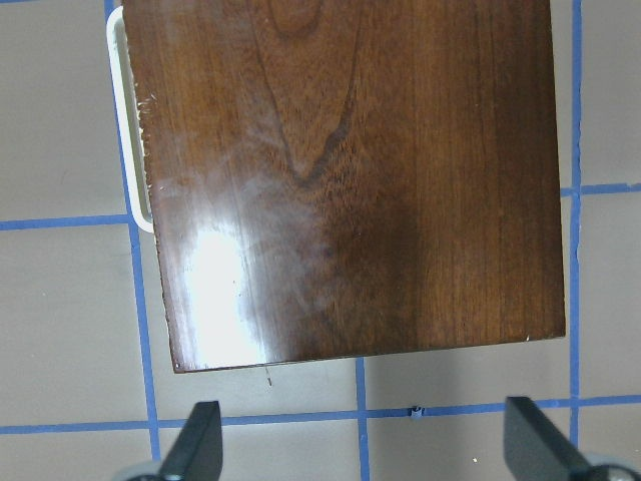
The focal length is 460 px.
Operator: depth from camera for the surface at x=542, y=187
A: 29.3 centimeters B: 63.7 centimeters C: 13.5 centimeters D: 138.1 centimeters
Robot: A
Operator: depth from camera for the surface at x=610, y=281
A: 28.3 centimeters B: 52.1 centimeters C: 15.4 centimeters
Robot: B
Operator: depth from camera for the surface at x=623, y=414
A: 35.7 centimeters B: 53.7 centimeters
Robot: B
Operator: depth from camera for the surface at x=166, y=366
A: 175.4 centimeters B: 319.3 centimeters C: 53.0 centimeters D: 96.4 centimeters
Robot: C
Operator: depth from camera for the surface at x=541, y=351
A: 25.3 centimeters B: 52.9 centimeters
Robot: B
